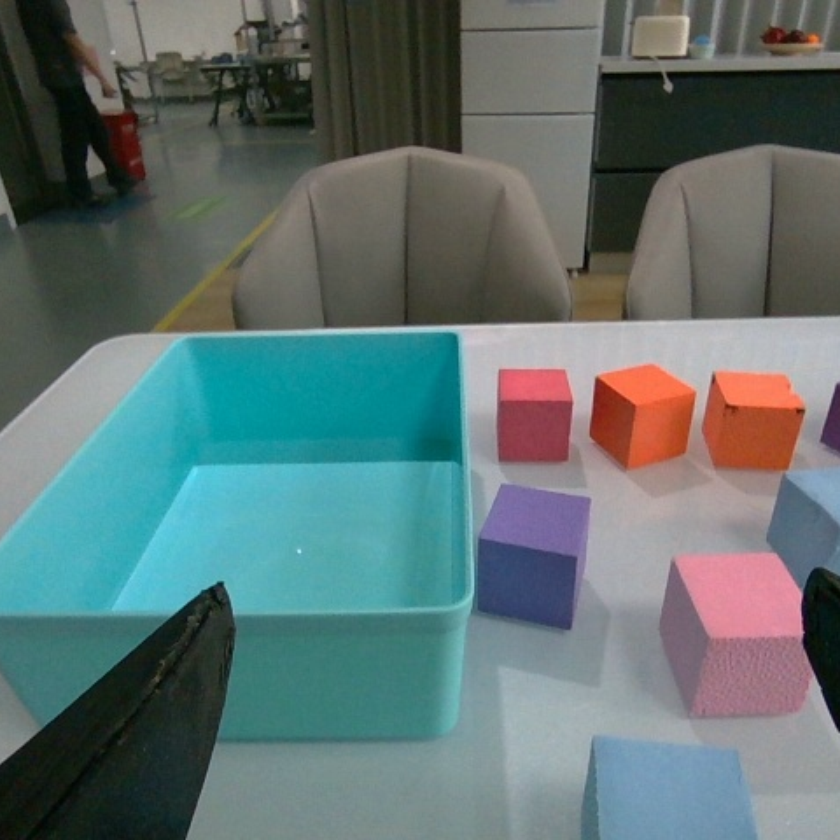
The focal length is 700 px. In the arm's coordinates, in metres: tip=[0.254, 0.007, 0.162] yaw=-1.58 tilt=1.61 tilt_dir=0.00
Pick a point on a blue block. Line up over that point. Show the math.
Blue block: at (648, 791)
Spot straight below the gripper: below the image
Offset right in the image: about 0.077 m
Offset up in the image: about 0.093 m
Image right, in the arm's axes = (cos(yaw), sin(yaw)) = (cos(-1.58), sin(-1.58)) = (-0.009, -1.000)
Image up, in the arm's axes = (-sin(yaw), cos(yaw)) = (1.000, -0.009)
Move = offset right * image right + offset up * image up = 0.077 * (-0.009, -1.000) + 0.093 * (1.000, -0.009) = (0.092, -0.078) m
Target = tip + move = (0.254, 0.007) + (0.092, -0.078) = (0.346, -0.071) m
Length of the move = sqrt(0.092^2 + (-0.078)^2) = 0.121 m
Lined up to begin with (within 0.02 m)? 0.121 >= 0.02, so no
